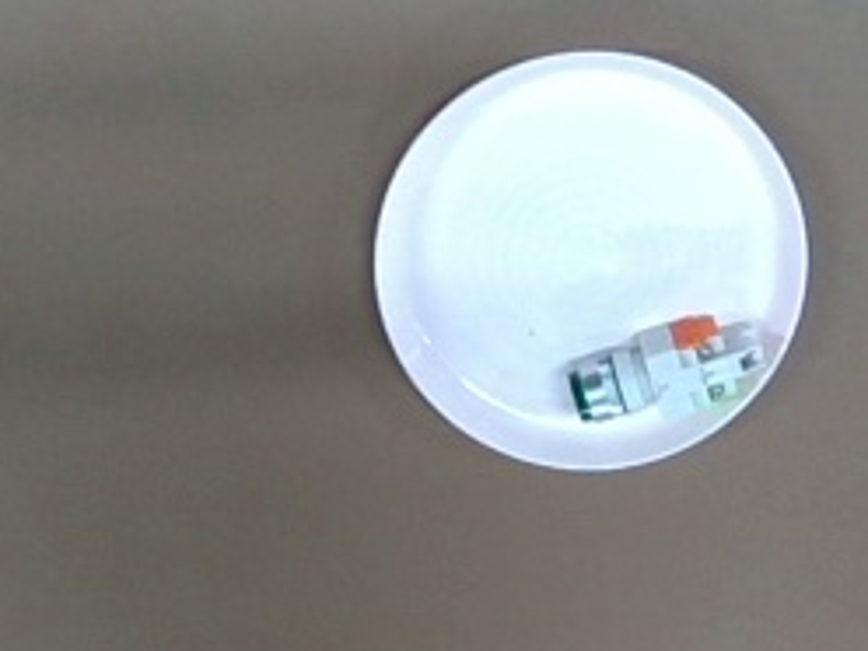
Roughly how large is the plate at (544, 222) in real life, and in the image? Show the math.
Physical size ≈ 18.6 cm
Opposite edges: (376, 262), (806, 262)
Apparent size = 806 - 376 = 430 px
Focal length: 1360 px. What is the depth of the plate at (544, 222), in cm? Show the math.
Depth = focal length × physical size / apparent size = 1360 × 18.6 / 430 = 58.8 cm
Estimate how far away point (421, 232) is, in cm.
58.9
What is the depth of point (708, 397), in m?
0.574
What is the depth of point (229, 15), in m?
0.572
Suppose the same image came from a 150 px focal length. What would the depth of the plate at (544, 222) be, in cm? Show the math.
Depth = focal length × physical size / apparent size = 150 × 18.6 / 430 = 6.5 cm
